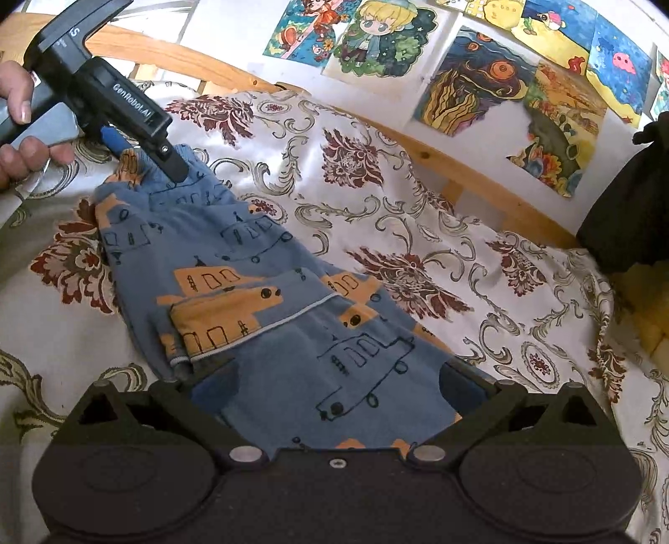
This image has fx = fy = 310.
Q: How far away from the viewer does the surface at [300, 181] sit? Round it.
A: ~47 centimeters
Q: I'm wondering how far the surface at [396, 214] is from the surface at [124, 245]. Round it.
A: ~41 centimeters
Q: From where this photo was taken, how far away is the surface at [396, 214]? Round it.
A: ~49 centimeters
